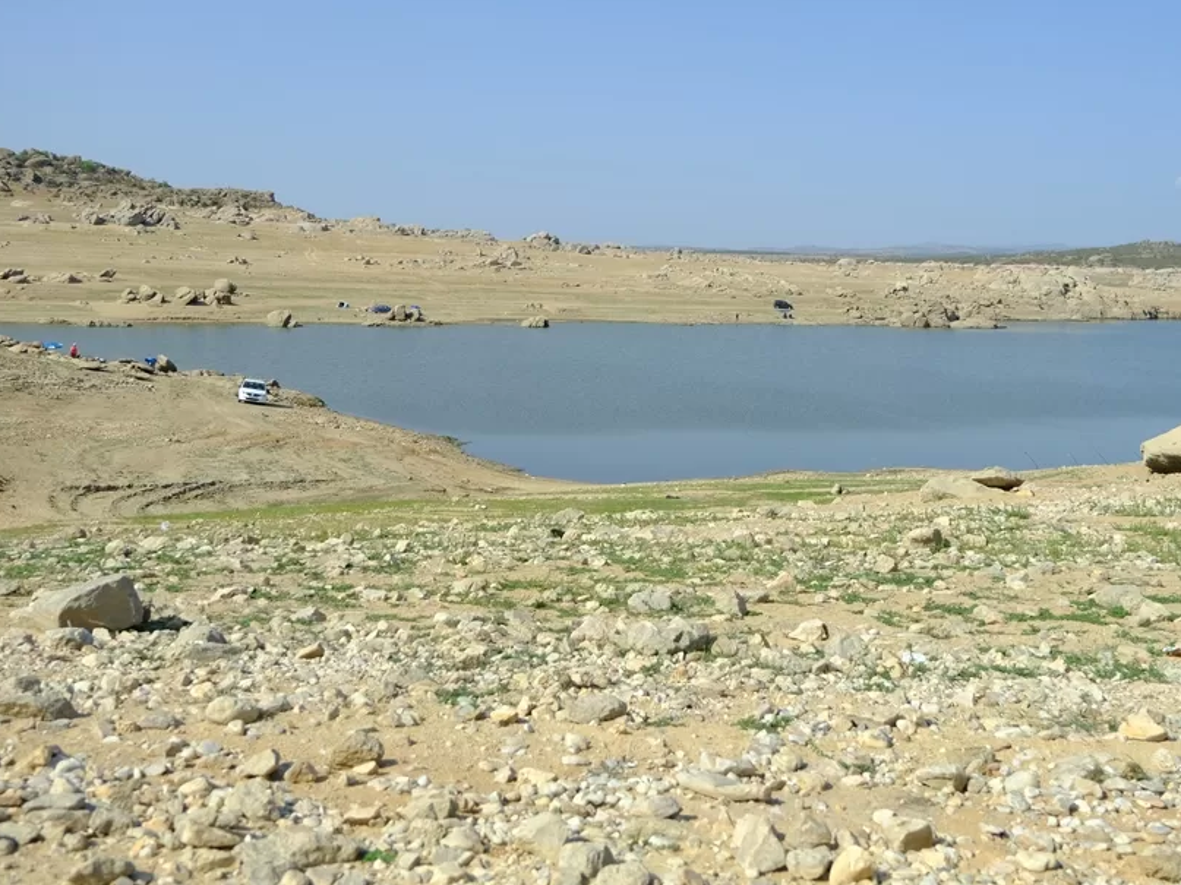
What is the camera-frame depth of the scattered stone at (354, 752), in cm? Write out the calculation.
Edge pixels: (329, 754), (384, 745)
Real span across the line of sight ≈ 36.4 cm
Span in pixels = √((384 − 329)² + (754 − 745)²) = 56 px
Focal length ≈ 1260 px
Distance = focal length × real span / span in pixels = 1260 × 36.4 / 56 = 819.0 cm
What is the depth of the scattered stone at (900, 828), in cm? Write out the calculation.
Edge pixels: (873, 821), (936, 837)
Real span across the line of sight ≈ 38.1 cm
Span in pixels = √((936 − 873)² + (837 − 821)²) = 65 px
Distance = focal length × real span / span in pixels = 1260 × 38.1 / 65 = 738.6 cm
